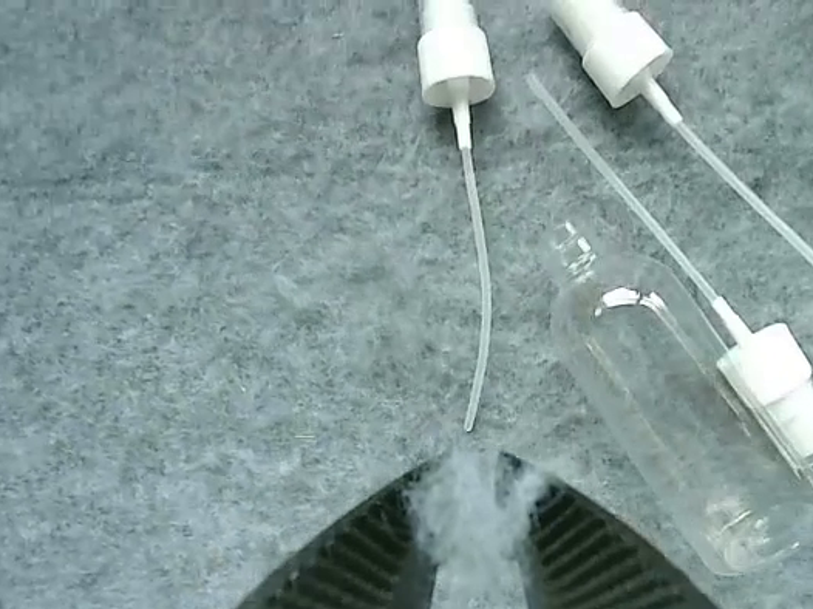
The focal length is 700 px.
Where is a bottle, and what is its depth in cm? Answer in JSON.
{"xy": [637, 340], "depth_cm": 23.1}
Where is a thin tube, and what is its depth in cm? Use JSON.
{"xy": [466, 150], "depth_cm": 23.2}
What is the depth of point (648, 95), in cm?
22.0
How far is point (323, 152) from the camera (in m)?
0.237
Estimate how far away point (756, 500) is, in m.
0.229
